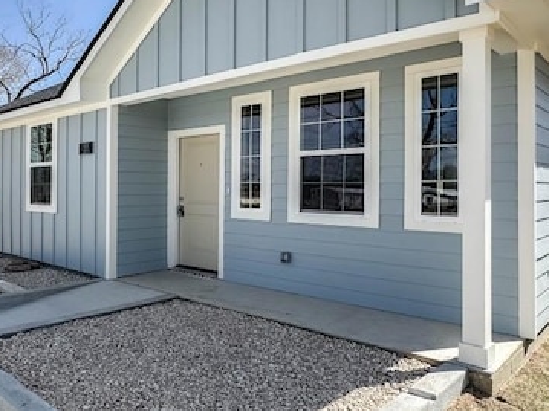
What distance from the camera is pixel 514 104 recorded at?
4.28 metres

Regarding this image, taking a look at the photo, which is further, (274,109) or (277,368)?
(274,109)

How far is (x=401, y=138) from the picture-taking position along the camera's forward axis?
4.96m

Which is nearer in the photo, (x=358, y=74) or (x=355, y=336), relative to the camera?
(x=355, y=336)

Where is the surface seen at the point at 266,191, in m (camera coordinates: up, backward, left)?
(0.19, -6.15, 0.11)

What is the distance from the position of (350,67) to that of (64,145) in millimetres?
4894

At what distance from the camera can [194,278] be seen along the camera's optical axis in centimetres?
675

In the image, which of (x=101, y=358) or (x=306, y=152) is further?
(x=306, y=152)

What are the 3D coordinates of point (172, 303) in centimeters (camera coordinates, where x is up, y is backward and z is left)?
(-114, -560, 122)

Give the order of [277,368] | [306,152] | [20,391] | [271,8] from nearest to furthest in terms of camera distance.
[20,391]
[277,368]
[271,8]
[306,152]

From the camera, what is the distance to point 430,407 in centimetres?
309

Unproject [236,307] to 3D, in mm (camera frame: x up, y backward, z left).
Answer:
(-1112, -5269, 431)

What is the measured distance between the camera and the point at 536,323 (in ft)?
14.3

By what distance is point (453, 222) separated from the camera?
4.72 meters

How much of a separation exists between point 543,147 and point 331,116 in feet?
7.04

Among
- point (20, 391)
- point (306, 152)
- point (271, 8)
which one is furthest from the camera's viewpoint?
point (306, 152)

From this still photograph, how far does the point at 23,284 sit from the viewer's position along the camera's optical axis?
257 inches

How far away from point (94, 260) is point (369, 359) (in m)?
4.71

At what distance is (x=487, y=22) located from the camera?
132 inches

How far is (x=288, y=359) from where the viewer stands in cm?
389

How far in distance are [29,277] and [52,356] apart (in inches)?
147

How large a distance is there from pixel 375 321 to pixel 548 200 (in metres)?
2.04

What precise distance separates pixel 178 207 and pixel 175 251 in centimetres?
71
